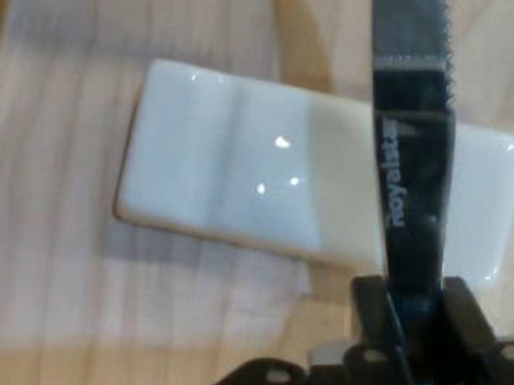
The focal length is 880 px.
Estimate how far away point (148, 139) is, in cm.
24.1
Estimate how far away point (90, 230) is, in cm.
25.4
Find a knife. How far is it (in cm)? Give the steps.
Position in the image: (415, 122)
Edges: (374, 92), (450, 90)
Size in pixels = √((450 - 374)² + (92 - 90)²) = 76 px
Physical size ≈ 1.3 cm
Depth = focal length · physical size / size in pixels = 880 · 1.3 / 76 = 15.1 cm
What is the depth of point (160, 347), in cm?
24.8
